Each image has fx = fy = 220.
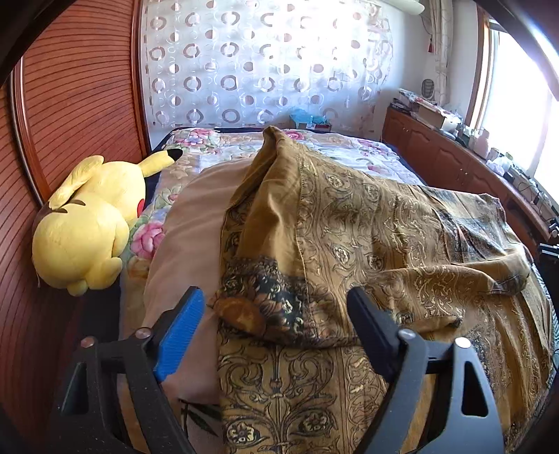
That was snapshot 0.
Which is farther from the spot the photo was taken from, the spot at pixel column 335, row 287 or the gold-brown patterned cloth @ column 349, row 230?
gold-brown patterned cloth @ column 349, row 230
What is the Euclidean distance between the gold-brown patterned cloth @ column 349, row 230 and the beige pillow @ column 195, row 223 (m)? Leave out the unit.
0.130
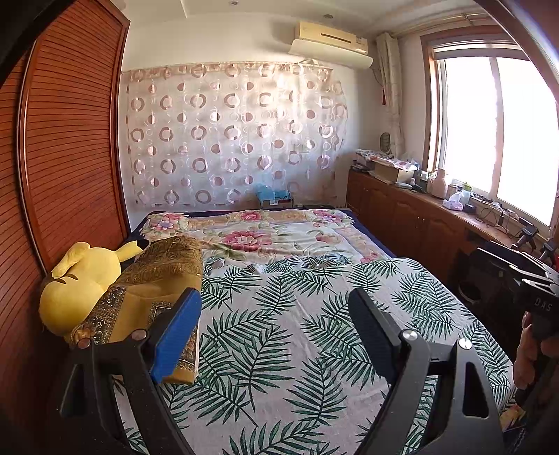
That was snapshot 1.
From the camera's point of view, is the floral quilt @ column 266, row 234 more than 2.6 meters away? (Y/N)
N
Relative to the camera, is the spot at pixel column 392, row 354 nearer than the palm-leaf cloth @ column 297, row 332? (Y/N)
Y
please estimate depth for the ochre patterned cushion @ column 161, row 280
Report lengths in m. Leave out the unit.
0.317
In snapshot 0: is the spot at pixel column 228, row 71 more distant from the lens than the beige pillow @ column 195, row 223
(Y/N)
Y
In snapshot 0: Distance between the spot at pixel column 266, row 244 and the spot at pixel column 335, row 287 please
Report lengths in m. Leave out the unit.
0.053
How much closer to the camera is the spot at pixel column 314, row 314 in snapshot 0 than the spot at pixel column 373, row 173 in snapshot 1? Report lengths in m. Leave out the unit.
1.726
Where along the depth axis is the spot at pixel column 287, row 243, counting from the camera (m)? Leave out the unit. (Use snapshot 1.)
1.140
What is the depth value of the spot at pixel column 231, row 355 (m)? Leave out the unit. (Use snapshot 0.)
0.106
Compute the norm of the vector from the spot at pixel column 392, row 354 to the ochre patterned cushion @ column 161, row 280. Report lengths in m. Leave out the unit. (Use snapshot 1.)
0.344
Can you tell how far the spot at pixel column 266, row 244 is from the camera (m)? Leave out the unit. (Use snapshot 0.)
0.133
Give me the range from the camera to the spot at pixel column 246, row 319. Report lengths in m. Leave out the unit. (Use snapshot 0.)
0.114
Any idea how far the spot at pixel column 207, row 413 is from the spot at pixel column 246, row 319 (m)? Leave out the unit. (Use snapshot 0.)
0.070
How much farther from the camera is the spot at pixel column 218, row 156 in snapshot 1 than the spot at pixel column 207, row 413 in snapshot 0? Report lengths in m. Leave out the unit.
1.760
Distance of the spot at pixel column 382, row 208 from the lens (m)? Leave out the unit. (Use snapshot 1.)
1.743
